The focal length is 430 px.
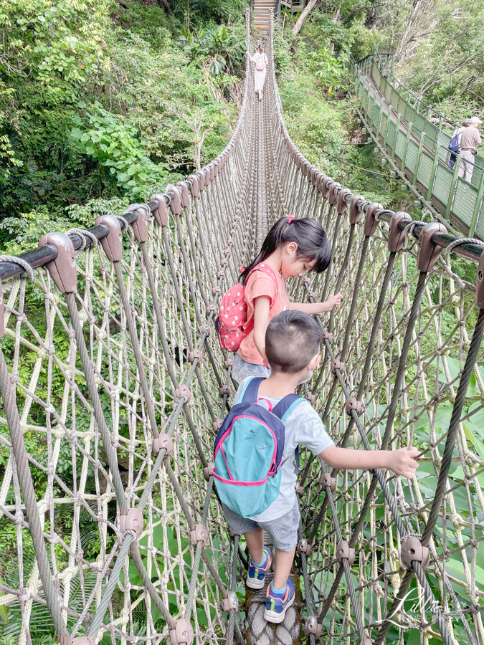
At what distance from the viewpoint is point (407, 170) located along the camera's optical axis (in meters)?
6.04

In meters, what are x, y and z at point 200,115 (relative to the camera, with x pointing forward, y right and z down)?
(5.59, -0.54, -2.68)

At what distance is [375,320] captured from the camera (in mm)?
972

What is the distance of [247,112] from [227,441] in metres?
6.36

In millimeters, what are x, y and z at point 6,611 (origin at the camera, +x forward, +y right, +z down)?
(2008, -1095, 1348)

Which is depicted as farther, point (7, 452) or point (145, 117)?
point (145, 117)

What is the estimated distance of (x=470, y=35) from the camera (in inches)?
387

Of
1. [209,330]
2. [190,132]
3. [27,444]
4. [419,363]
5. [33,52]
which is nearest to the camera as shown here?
[419,363]

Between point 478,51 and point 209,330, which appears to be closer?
point 209,330

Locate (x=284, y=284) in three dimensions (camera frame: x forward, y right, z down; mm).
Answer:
(1224, 120, -109)

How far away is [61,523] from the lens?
3367 millimetres

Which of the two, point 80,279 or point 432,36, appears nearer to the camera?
point 80,279

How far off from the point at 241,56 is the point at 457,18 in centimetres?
531

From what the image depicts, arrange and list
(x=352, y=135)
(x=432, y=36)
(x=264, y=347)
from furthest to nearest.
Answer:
(x=432, y=36) > (x=352, y=135) > (x=264, y=347)

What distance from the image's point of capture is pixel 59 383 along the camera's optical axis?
11.8ft

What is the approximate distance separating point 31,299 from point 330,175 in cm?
481

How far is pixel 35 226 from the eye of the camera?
405 cm

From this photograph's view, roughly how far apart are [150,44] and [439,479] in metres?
8.89

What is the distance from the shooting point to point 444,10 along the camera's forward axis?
33.9 ft

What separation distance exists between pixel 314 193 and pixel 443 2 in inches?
510

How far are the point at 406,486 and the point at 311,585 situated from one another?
42 centimetres

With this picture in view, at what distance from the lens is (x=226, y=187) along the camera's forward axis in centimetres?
273

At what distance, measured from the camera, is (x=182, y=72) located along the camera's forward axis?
6.46 metres
